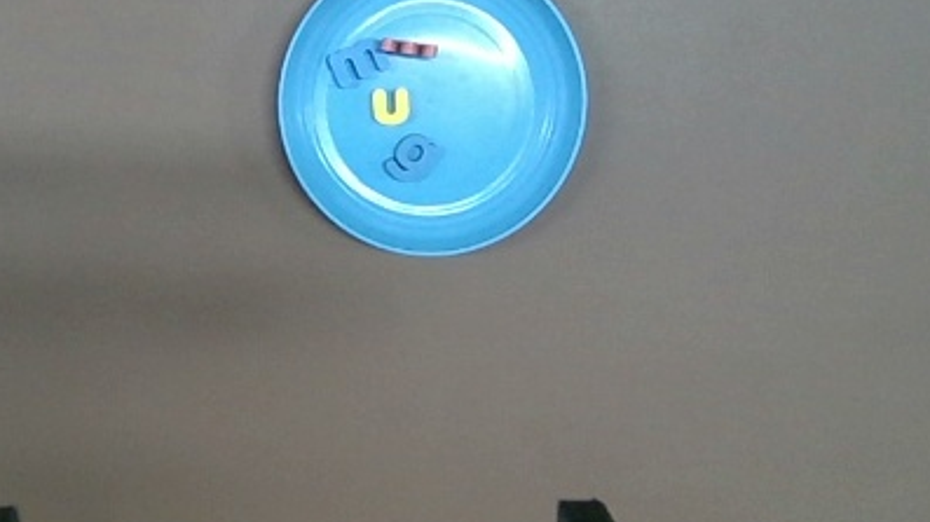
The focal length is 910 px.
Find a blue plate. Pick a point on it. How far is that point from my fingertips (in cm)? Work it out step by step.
Where the fingertips would meet: at (291, 516), depth: about 16.4 cm
Blue plate: at (432, 83), depth: about 59.7 cm
Ahead = object depth - fingertip depth = 59.7 - 16.4 = 43.3 cm
Right of the fingertips: about 6.4 cm
Down from the fingertips: about -12.8 cm
Total distance = sqrt(ahead^2 + right^2 + down^2) = sqrt(43.3^2 + 6.4^2 + (-12.8)^2) = 45.6 cm
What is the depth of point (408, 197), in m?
0.61
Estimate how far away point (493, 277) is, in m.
0.62
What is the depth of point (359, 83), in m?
0.60
